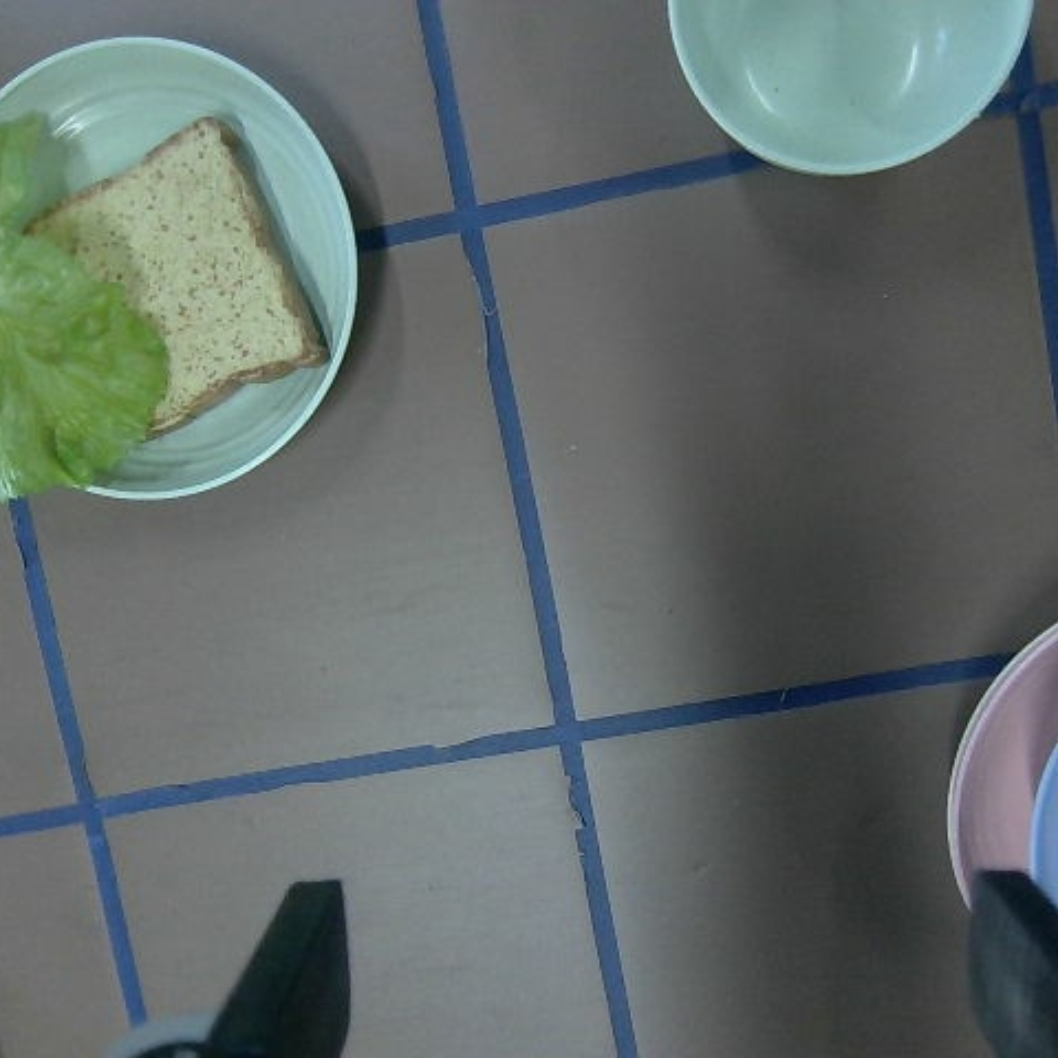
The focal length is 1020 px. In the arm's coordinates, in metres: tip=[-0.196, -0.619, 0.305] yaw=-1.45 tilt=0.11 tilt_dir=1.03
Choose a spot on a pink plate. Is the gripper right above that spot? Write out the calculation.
Pink plate: pixel (1019, 721)
Going straight down, the gripper lands at: (663, 624)
Gap right in the image ≈ 0.155 m
Gap up in the image ≈ -0.043 m
Image right, in the arm's axes = (cos(yaw), sin(yaw)) = (cos(-1.45), sin(-1.45)) = (0.121, -0.993)
Image up, in the arm's axes = (-sin(yaw), cos(yaw)) = (0.993, 0.121)
Move = gap right × image right + gap up × image up = 0.155 × (0.121, -0.993) + (-0.043) × (0.993, 0.121) = (-0.024, -0.159) m
Goal = tip + move = (-0.196, -0.619) + (-0.024, -0.159) = (-0.220, -0.778) m
Distance to move = √((-0.024)² + (-0.159)²) = 0.161 m
Lined up (within 0.02 m)? 0.161 ≥ 0.02, so no
